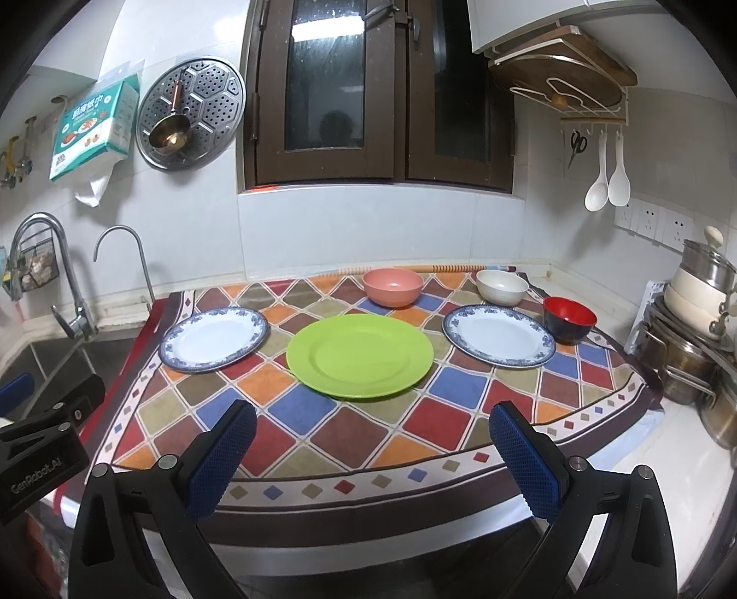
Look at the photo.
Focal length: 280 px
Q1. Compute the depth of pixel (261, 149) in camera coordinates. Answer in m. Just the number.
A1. 0.528

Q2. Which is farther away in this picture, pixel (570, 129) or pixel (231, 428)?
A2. pixel (570, 129)

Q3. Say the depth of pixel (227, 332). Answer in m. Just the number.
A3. 0.464

